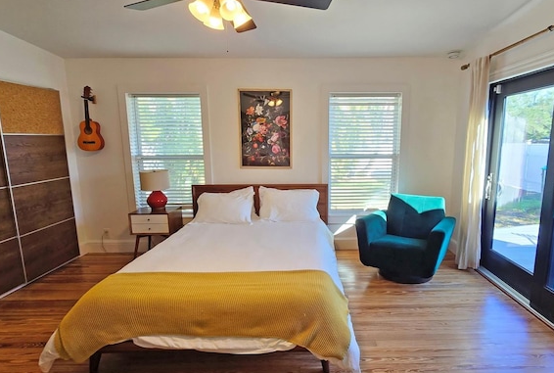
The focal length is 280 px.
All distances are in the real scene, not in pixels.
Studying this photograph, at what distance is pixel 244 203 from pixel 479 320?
7.90ft

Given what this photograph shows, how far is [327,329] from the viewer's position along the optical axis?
1.55m

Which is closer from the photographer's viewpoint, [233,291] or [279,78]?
[233,291]

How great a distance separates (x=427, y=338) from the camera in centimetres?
204

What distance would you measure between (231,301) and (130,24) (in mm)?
2529

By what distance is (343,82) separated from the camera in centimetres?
347

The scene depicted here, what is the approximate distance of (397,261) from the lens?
2726mm

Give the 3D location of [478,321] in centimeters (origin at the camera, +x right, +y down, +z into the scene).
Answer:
(161, 108, 221)

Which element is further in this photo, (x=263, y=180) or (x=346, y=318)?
(x=263, y=180)

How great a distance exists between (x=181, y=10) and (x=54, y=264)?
3.15 metres

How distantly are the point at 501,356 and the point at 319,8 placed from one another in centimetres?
253

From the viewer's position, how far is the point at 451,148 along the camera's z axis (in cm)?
356

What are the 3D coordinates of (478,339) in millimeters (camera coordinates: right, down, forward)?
(1463, 1111, 2015)

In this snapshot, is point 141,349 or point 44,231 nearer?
point 141,349

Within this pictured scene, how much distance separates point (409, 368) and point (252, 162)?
2641 mm

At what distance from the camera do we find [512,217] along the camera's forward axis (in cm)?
271

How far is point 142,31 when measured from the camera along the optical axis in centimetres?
266

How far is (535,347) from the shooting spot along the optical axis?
1925 mm

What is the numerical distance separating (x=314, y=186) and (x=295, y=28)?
5.79ft

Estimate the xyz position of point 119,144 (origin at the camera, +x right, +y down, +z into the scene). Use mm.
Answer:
(-2011, -538, 3564)

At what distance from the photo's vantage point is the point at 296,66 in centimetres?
345
